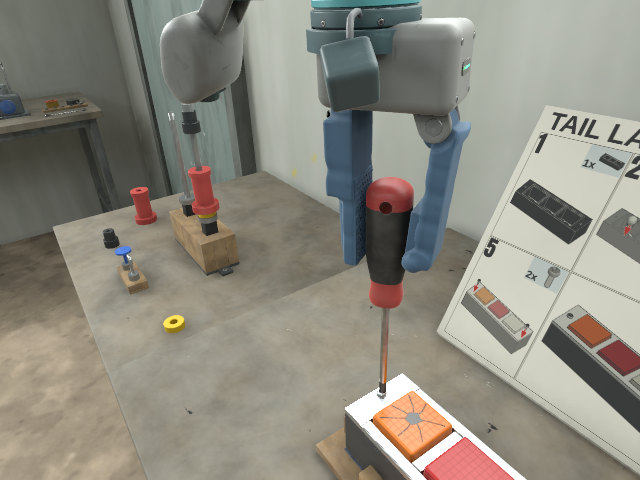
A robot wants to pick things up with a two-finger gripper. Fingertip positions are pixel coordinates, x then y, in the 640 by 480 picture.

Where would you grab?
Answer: [[157, 331], [191, 321]]

